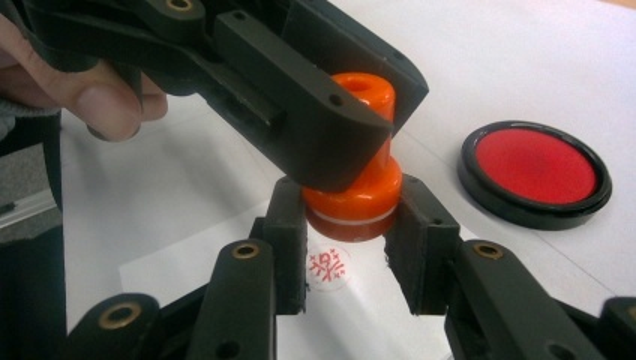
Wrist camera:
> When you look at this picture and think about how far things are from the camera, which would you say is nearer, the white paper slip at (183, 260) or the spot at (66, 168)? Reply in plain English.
Should be the white paper slip at (183, 260).
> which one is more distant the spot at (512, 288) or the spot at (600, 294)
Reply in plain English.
The spot at (600, 294), by depth.
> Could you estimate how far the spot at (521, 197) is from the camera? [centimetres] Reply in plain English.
The spot at (521, 197) sits about 15.1 centimetres away.
